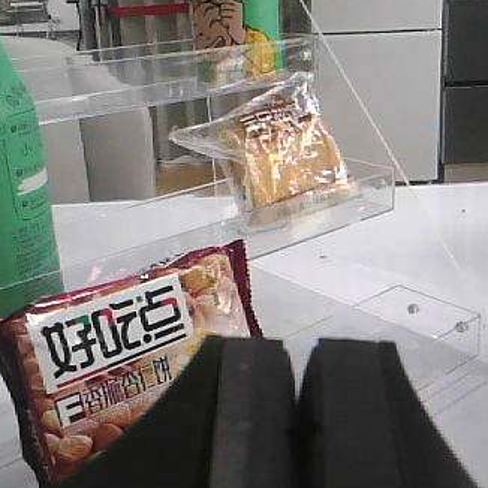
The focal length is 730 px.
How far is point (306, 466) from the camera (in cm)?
8.4
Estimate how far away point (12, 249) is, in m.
0.360
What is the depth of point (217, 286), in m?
0.396
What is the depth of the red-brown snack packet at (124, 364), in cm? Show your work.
Actual size ≈ 13.1 cm
Edges: (13, 403), (255, 320)
Apparent size = √((255 − 13)² + (403 − 320)²) = 256 px
Distance = focal length × actual size ÷ apparent size = 730 × 13.1 ÷ 256 = 37.4 cm
